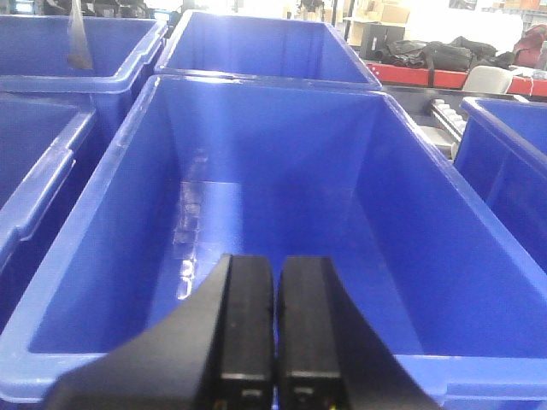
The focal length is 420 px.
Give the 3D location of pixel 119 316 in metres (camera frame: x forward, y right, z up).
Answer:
(0.400, -0.136, -0.123)

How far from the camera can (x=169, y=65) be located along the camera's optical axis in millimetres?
683

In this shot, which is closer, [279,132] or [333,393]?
[333,393]

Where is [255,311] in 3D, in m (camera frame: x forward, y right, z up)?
(0.094, -0.002, -0.028)

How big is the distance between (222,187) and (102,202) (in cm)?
33.6

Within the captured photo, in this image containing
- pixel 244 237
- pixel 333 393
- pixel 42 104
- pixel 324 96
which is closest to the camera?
pixel 333 393

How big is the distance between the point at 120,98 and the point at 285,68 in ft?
2.016

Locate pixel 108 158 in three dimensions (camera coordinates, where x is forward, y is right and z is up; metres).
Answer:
(0.396, -0.145, 0.026)

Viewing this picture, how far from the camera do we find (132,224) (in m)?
0.439

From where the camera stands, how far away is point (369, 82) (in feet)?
2.169

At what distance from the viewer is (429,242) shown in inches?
17.72

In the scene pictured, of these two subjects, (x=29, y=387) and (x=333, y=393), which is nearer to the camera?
(x=333, y=393)

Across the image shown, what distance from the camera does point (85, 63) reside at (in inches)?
30.55

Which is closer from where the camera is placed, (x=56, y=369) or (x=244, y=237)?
(x=56, y=369)

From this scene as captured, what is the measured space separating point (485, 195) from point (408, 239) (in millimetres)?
160

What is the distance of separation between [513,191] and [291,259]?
0.505 metres

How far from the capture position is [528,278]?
12.24 inches

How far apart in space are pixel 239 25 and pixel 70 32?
402 mm

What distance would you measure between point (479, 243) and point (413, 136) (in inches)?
7.20

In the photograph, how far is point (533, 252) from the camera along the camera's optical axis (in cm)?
48.4

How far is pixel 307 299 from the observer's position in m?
0.092

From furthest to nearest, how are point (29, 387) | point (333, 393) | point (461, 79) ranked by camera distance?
point (461, 79)
point (29, 387)
point (333, 393)

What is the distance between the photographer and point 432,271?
0.440 m
